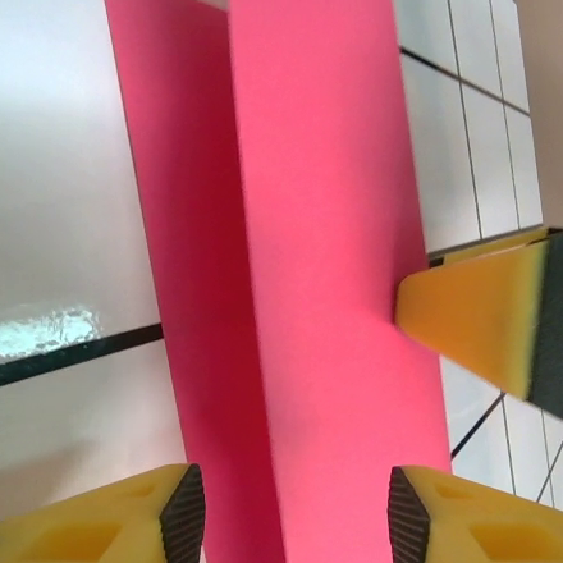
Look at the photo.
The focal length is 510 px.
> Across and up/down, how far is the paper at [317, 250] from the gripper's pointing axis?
You'd move 0.5 centimetres right and 3.0 centimetres up.
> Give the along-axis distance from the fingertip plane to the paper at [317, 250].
The paper at [317, 250] is 4.5 centimetres ahead.
